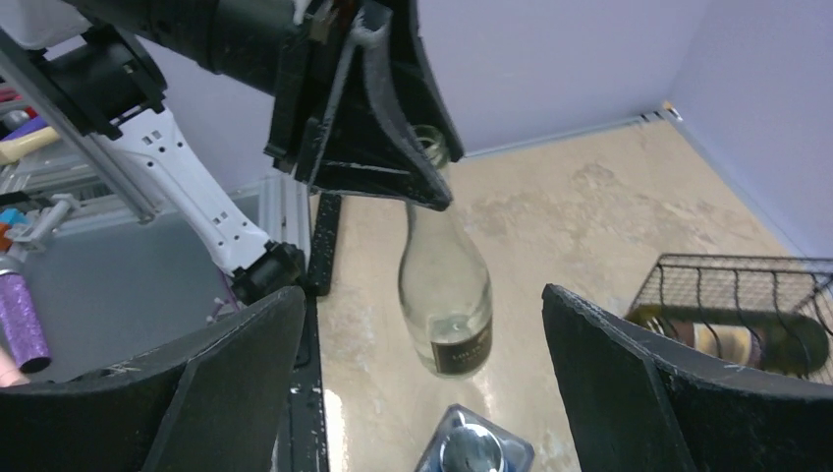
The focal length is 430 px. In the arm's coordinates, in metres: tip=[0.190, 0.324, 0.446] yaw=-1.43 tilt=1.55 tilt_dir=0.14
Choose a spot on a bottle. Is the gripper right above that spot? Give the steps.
Bottle: pixel (443, 272)
Spot straight below the gripper: (442, 449)
Error right in the image ≈ 0.005 m
Error up in the image ≈ 0.112 m
Image right, in the arm's axes = (cos(yaw), sin(yaw)) = (cos(-1.43), sin(-1.43)) = (0.140, -0.990)
Image up, in the arm's axes = (-sin(yaw), cos(yaw)) = (0.990, 0.140)
Move = error right × image right + error up × image up = 0.005 × (0.140, -0.990) + 0.112 × (0.990, 0.140) = (0.112, 0.011) m
Goal = tip + move = (0.190, 0.324) + (0.112, 0.011) = (0.302, 0.335) m
Distance to move = √(0.112² + 0.011²) = 0.113 m
Lined up (within 0.02 m)? 0.113 ≥ 0.02, so no
